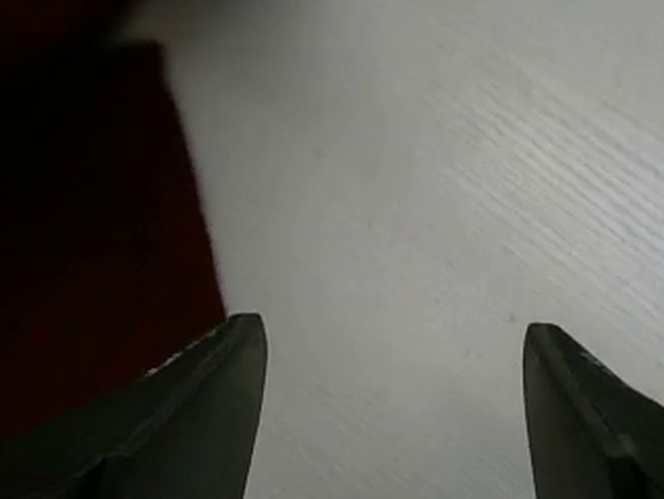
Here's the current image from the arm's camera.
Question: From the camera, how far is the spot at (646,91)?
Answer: 33.5 centimetres.

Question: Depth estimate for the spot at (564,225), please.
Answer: 33.5 centimetres.

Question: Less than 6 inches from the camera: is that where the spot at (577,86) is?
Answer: No.

